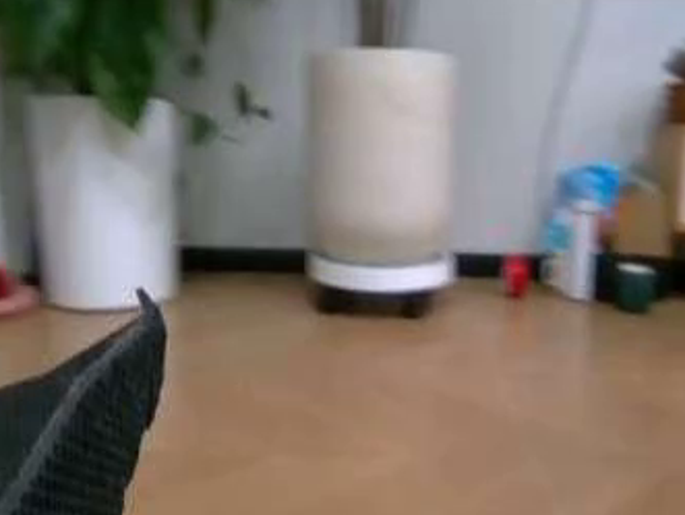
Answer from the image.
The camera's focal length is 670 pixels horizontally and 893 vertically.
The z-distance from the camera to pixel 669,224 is 1.86 metres.
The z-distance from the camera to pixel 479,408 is 1.20 metres.
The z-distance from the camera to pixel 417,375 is 1.36 metres.
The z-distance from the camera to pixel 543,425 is 1.14 metres.
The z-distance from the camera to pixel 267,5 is 2.20 metres.
